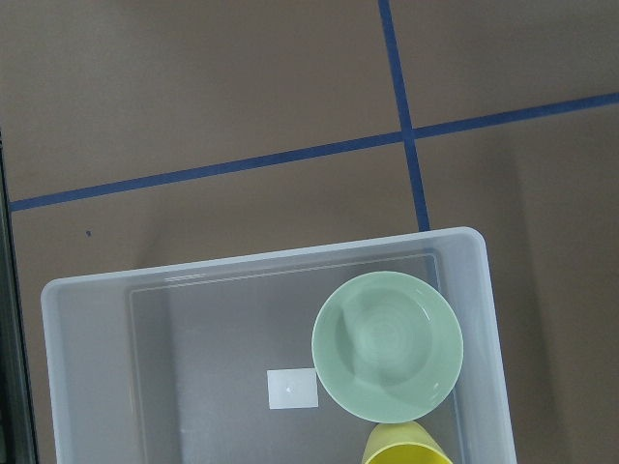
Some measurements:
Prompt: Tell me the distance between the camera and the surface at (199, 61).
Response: It's 43.6 centimeters away.

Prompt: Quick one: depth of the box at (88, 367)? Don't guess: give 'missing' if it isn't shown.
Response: I'd say 42.3 centimeters.

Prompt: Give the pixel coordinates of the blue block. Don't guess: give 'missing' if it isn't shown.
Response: missing

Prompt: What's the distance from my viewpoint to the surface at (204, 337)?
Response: Somewhere near 42.0 centimeters.

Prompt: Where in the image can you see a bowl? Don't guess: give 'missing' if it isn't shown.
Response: (387, 346)

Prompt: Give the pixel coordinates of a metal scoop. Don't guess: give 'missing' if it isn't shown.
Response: missing

